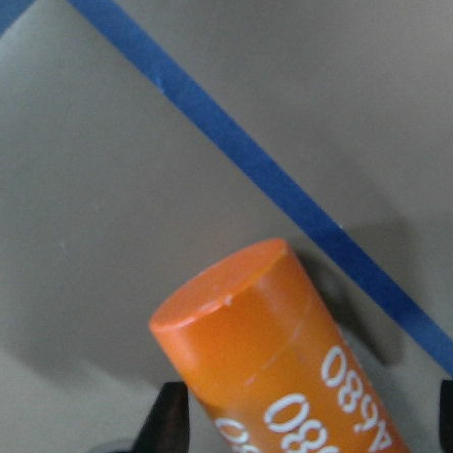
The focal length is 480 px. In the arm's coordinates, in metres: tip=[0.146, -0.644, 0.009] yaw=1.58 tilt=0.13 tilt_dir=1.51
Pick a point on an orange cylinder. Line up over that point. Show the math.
Orange cylinder: pixel (277, 383)
Going straight down, the gripper lands at: (316, 392)
Error right in the image: about -0.018 m
Error up in the image: about 0.021 m
Image right, in the arm's axes = (cos(yaw), sin(yaw)) = (cos(1.58), sin(1.58)) = (-0.009, 1.000)
Image up, in the arm's axes = (-sin(yaw), cos(yaw)) = (-1.000, -0.009)
Move = error right * image right + error up * image up = -0.018 * (-0.009, 1.000) + 0.021 * (-1.000, -0.009) = (-0.021, -0.018) m
Goal = tip + move = (0.146, -0.644) + (-0.021, -0.018) = (0.125, -0.662) m
Distance to move = sqrt((-0.021)^2 + (-0.018)^2) = 0.028 m
Lined up already (within 0.02 m)? 0.028 >= 0.02, so no
